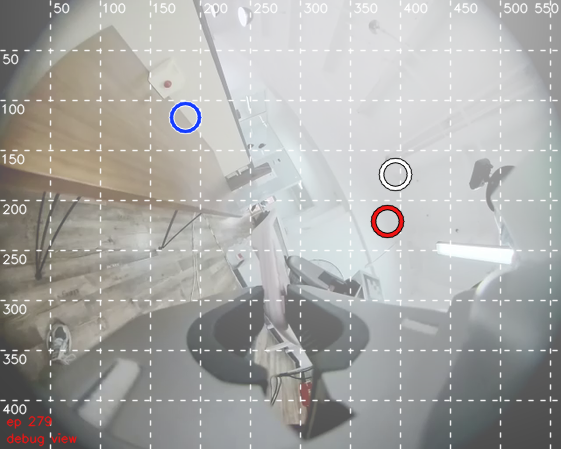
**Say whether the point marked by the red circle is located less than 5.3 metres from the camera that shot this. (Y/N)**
Y

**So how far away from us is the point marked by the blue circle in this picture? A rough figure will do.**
0.5 metres, roughly.

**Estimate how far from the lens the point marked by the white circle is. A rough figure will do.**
It's about 2.1 metres away.

